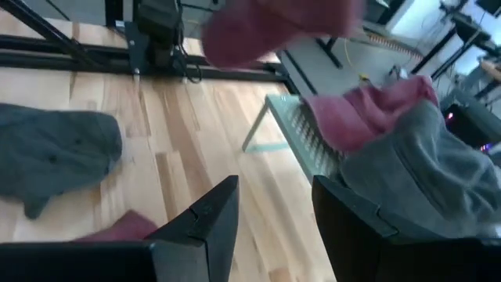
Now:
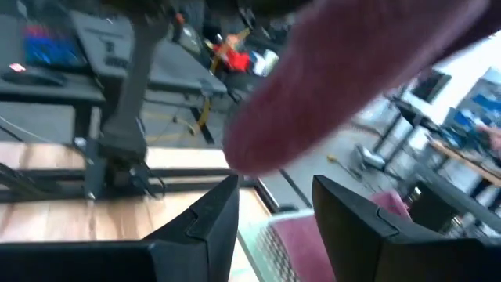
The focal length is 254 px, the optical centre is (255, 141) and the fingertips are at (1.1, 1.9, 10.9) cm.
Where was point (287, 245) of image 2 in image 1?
[317, 114]
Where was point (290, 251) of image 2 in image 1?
[320, 121]
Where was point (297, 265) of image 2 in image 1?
[325, 132]
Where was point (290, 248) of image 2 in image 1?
[320, 117]
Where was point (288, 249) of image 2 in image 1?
[318, 117]
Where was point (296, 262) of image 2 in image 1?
[324, 129]
